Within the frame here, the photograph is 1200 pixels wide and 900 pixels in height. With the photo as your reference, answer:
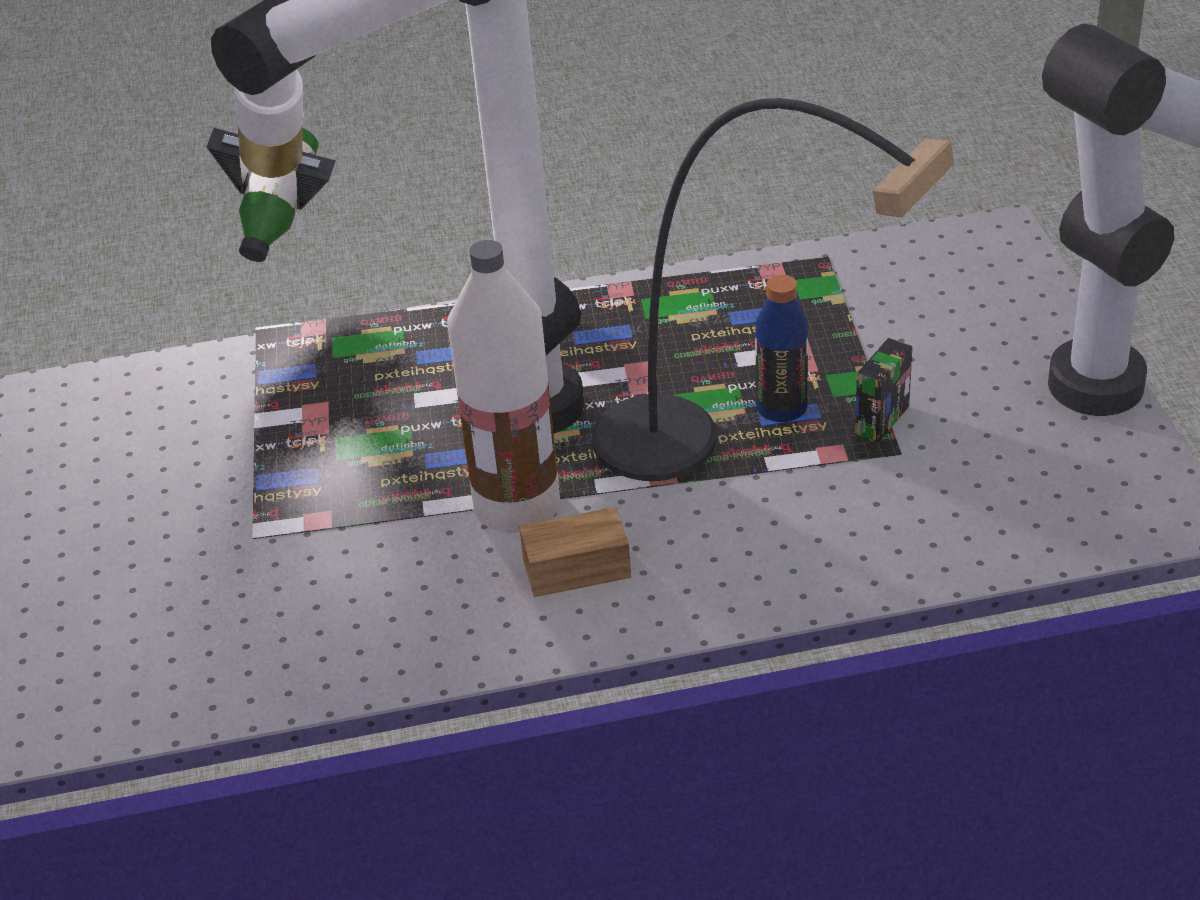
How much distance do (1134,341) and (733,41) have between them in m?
1.188

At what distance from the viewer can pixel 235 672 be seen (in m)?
1.817

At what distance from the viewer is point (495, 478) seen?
1.890m

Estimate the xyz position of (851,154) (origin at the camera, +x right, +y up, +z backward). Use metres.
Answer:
(0.463, 0.544, -3.596)

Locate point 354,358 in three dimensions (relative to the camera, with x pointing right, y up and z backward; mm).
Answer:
(-272, 101, -2163)

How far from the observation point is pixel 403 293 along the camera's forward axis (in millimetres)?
3355

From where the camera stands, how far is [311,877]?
5.433 ft

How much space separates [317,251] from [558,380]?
153.3cm

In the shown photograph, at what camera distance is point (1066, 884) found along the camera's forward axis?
1887 millimetres

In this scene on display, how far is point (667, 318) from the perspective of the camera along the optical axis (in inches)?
85.92

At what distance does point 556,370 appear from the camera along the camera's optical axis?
202.0 cm

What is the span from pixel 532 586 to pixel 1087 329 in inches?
24.51

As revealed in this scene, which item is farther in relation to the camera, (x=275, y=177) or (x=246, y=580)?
(x=275, y=177)

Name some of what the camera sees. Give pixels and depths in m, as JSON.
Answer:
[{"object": "block", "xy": [575, 551], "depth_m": 1.845}]

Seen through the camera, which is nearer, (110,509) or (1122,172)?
(1122,172)

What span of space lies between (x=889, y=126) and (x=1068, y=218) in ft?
5.853

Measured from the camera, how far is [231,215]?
11.714 ft

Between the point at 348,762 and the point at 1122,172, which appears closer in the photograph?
the point at 348,762
